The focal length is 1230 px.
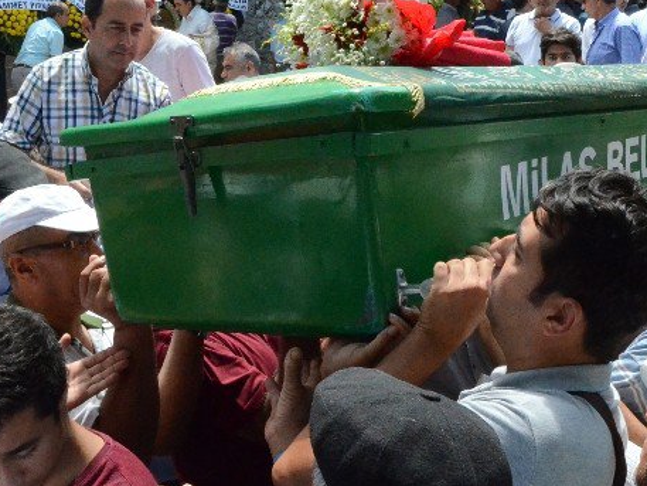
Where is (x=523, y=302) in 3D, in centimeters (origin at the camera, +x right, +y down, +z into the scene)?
(34, 10, 211)

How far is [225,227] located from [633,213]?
773 mm

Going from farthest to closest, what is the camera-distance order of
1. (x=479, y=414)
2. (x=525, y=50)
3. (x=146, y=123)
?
(x=525, y=50) → (x=146, y=123) → (x=479, y=414)

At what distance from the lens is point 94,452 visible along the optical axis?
92.3 inches

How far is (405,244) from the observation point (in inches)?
89.7

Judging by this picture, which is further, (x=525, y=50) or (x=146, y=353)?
(x=525, y=50)

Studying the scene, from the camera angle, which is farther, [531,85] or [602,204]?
[531,85]

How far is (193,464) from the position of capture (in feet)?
9.20

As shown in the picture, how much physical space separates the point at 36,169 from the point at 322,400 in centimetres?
203

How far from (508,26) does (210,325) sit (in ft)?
29.1

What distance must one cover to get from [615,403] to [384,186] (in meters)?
0.56

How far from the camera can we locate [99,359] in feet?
8.71

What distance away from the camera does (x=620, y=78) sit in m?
3.03

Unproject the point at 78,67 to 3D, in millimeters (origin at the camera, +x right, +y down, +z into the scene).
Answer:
(-950, -681, 4749)

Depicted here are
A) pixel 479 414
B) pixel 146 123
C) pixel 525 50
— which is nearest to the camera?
pixel 479 414

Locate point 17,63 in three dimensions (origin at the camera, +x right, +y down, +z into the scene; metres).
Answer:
(-2.67, -1.57, 10.67)

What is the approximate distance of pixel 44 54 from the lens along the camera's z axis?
1100 cm

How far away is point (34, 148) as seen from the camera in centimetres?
485

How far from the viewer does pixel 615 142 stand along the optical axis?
3.00m

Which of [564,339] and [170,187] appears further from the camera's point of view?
[170,187]

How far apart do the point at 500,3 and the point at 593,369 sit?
36.3 feet

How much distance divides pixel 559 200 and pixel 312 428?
0.66m

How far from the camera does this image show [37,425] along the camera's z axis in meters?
2.25
